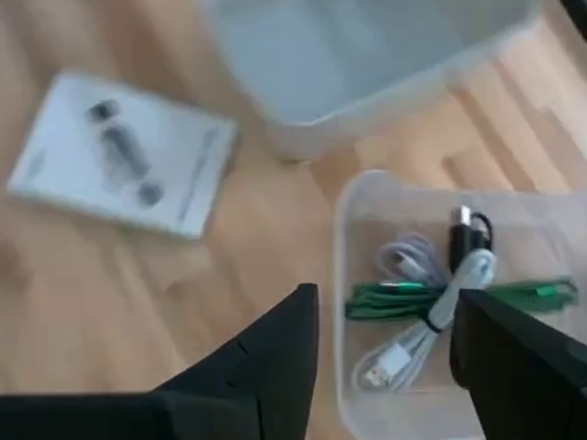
If someone accidentally deleted half the image and the part of the white bin at (571,233) survived, which half went, left or right?
left

After the wrist spins the camera 180 degrees about its viewing axis, where does the white card at (123,161) appear, left or right?
right

